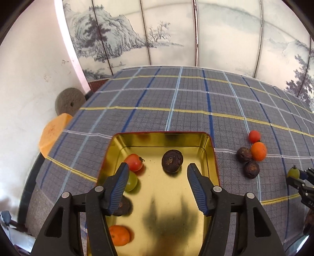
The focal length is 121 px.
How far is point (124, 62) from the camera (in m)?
1.13
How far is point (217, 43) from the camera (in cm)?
62.1
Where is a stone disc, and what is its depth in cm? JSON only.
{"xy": [68, 101], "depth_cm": 120.1}
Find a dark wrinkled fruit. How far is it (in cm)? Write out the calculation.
Pixel: (172, 161)
Endpoints: (162, 156), (181, 166)
Apparent size = √((181 − 162)² + (166 − 156)²) = 21 px
Actual size ≈ 3.7 cm
Depth = focal length × actual size ÷ apparent size = 121 × 3.7 ÷ 21 = 21.3 cm
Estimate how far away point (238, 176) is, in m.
0.19
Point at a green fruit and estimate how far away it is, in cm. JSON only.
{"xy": [131, 181], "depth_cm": 18.5}
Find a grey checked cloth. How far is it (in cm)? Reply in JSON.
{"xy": [186, 98], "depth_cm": 35.2}
